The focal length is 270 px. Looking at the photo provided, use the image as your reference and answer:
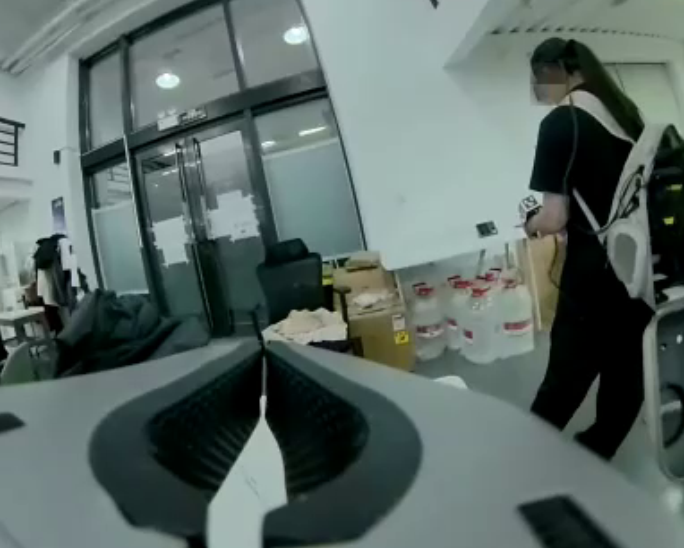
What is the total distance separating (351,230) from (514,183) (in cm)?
165.7

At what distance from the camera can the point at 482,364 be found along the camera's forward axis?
74.43 inches

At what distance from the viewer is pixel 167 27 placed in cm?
213.2

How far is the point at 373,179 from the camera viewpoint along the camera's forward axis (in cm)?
242.7

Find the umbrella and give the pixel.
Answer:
[119,326]

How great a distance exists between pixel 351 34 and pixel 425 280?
2434 mm

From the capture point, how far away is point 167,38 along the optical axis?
2172mm

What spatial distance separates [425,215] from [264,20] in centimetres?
291.8

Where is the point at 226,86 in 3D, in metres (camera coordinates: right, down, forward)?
(-1.234, -2.109, 2.388)

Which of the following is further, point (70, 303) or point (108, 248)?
point (108, 248)

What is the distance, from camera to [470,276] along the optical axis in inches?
86.56

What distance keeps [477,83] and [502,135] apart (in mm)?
561

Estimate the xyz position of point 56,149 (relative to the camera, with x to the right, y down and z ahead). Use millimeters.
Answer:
(-3749, -1496, 2055)

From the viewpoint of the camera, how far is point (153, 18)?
2012mm

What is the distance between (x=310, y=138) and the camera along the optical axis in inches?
101.36

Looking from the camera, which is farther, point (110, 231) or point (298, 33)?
point (110, 231)

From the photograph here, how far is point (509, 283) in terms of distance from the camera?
1853 millimetres
